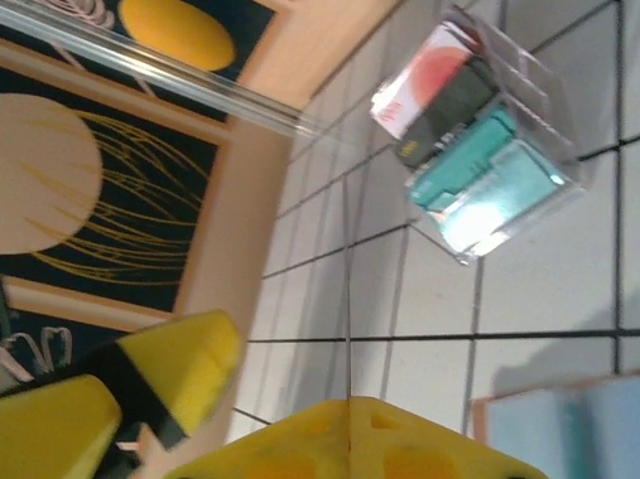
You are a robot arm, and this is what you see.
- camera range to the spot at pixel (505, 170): 29.1 centimeters.
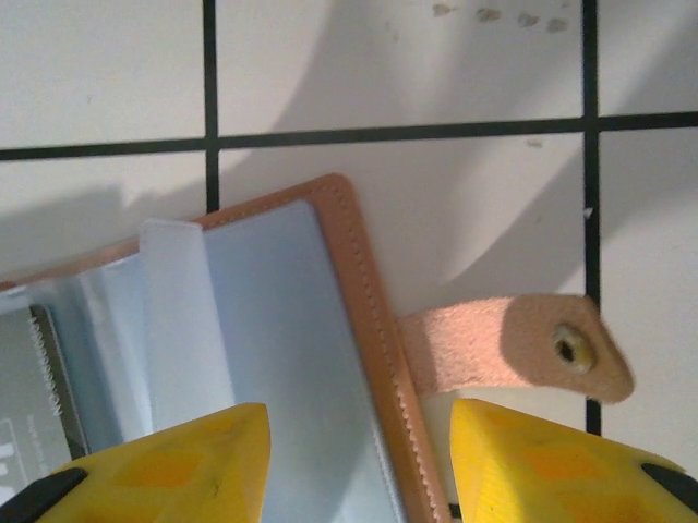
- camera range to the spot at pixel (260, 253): 11.7 centimeters.
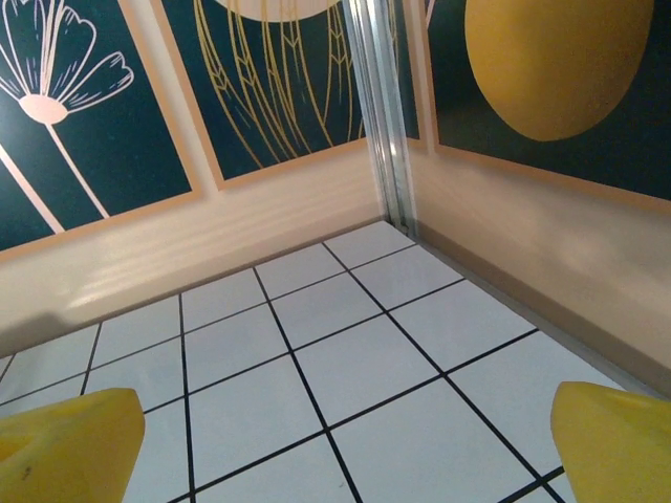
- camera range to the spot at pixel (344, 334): 39.3 centimeters.
